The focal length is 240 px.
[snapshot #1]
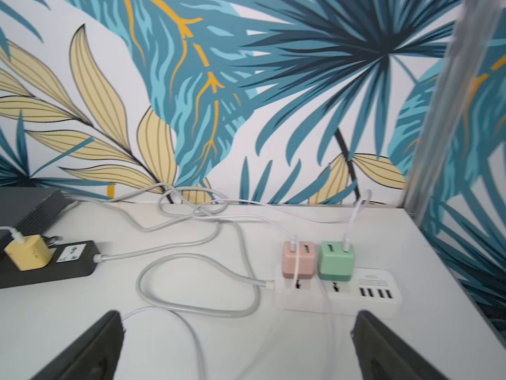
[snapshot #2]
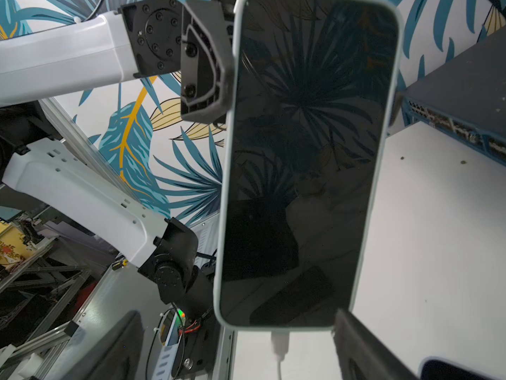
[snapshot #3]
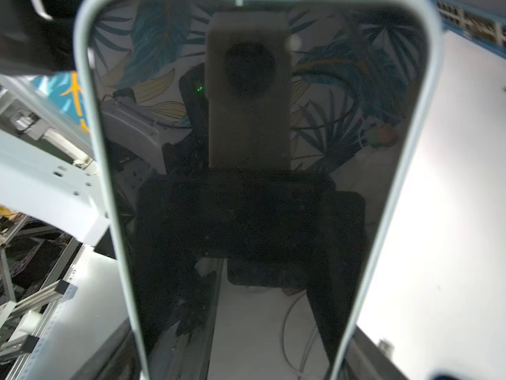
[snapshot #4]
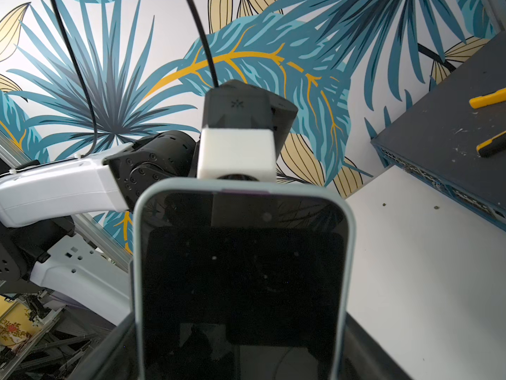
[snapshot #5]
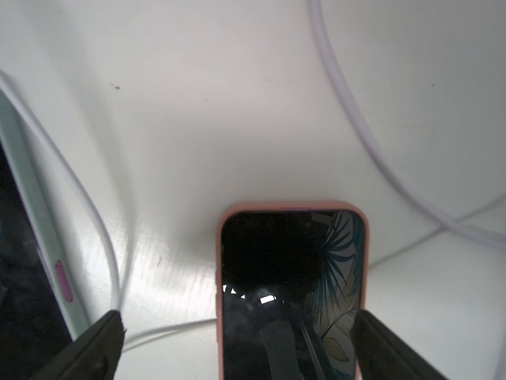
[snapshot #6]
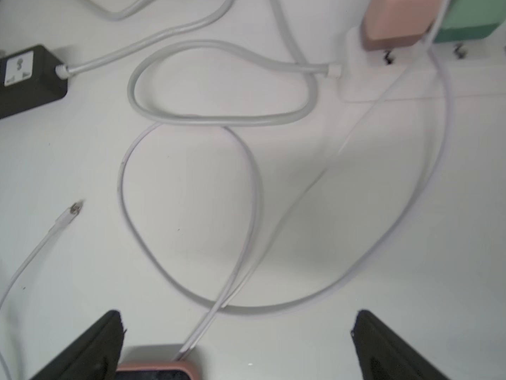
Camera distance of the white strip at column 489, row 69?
19.4 cm.

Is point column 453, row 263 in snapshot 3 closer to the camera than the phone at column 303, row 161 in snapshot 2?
No.

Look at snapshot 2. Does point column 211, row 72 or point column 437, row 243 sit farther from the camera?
Point column 437, row 243.

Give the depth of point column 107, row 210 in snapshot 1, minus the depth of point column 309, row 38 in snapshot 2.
44.4 cm.

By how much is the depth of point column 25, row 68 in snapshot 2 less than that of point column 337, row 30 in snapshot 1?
19.9 cm.

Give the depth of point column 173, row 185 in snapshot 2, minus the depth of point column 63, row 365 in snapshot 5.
60.8 cm.

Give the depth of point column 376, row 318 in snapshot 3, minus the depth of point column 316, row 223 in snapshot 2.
9.1 cm.

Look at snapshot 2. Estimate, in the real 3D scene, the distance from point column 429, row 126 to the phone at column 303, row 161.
46.3 cm.

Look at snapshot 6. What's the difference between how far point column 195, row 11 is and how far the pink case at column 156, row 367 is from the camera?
11.2 cm.

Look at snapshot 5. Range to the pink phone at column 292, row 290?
12.5 cm.

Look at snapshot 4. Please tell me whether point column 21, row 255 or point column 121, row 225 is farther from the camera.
Point column 121, row 225.

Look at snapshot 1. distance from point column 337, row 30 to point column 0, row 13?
59.0 cm.

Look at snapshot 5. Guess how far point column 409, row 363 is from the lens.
7.1 cm.

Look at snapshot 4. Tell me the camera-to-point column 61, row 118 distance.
55.8 cm.

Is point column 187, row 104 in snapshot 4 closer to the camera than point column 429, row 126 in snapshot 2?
No.

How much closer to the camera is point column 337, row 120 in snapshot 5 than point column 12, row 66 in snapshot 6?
12.3 cm.

